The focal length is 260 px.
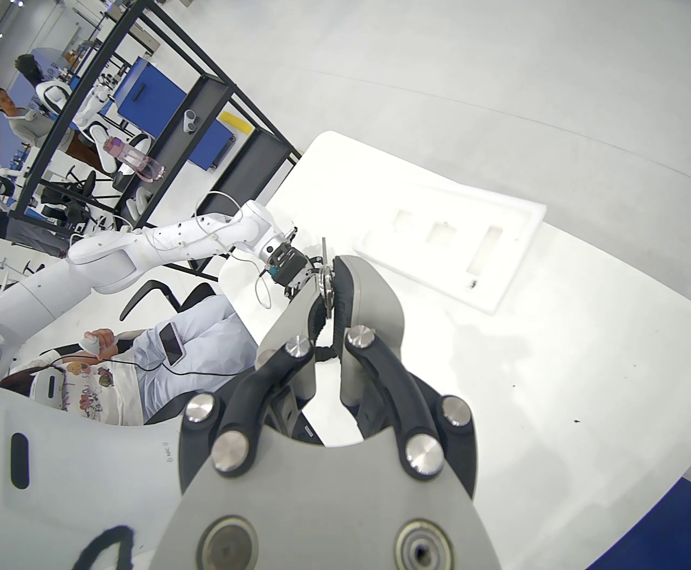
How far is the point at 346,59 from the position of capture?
1.86 meters

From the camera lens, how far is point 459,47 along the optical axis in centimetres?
139.5

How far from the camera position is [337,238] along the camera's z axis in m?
0.65

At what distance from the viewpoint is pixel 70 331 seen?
3.04 metres

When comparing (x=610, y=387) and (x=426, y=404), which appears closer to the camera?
(x=426, y=404)

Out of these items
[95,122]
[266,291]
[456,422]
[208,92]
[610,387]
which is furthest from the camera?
[95,122]

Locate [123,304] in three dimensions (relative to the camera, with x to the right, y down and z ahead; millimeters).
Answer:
(-2138, 302, 2507)

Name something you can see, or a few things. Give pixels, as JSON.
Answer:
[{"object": "key", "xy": [325, 282]}]

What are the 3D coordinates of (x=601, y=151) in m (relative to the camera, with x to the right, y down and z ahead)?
(1.042, -0.483, 0.919)

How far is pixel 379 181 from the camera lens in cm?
63.5

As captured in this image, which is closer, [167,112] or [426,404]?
[426,404]

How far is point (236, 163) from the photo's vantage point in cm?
135.4

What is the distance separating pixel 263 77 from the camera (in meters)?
2.39

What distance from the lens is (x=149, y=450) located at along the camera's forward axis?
41.5 cm

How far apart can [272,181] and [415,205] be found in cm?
139.2

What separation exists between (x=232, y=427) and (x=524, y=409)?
1.606 ft

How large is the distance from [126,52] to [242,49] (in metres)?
2.06

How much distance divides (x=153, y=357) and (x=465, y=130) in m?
1.68
